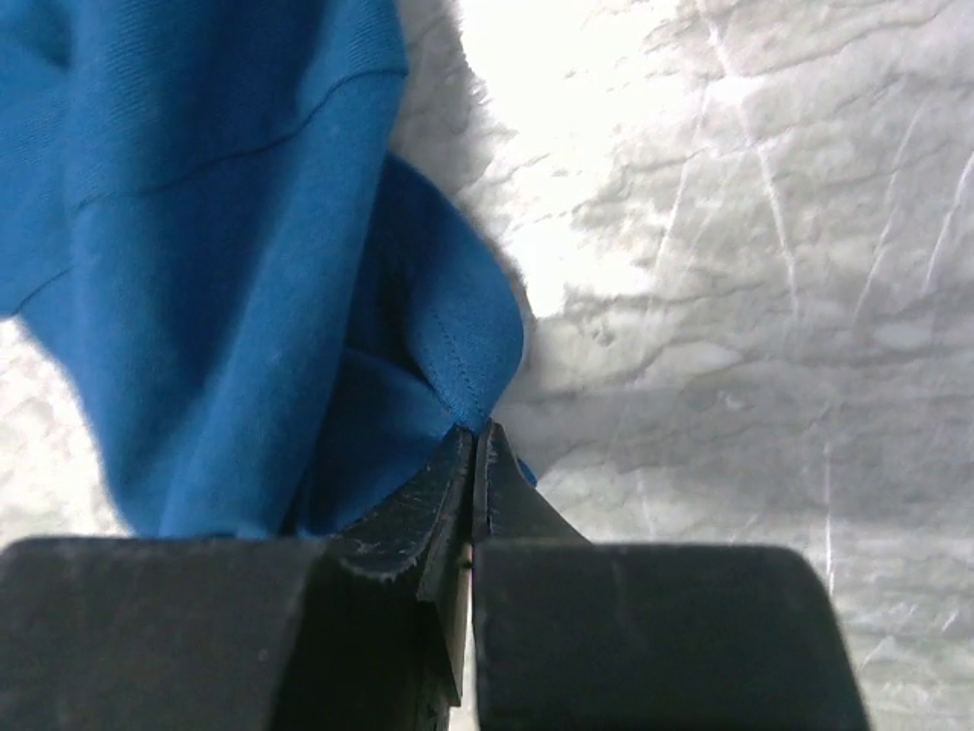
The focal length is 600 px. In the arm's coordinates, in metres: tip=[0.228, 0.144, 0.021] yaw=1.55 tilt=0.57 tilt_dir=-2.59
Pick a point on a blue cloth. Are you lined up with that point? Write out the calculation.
Blue cloth: at (271, 316)
Spot straight below the gripper: (494, 415)
Offset right in the image ≈ -0.043 m
Offset up in the image ≈ 0.032 m
Image right, in the arm's axes = (cos(yaw), sin(yaw)) = (cos(1.55), sin(1.55)) = (0.021, 1.000)
Image up, in the arm's axes = (-sin(yaw), cos(yaw)) = (-1.000, 0.021)
Move = offset right × image right + offset up × image up = -0.043 × (0.021, 1.000) + 0.032 × (-1.000, 0.021) = (-0.033, -0.042) m
Target = tip + move = (0.228, 0.144) + (-0.033, -0.042) = (0.195, 0.102) m
Distance to move = √((-0.033)² + (-0.042)²) = 0.053 m
Lined up (within 0.02 m)? 0.053 ≥ 0.02, so no
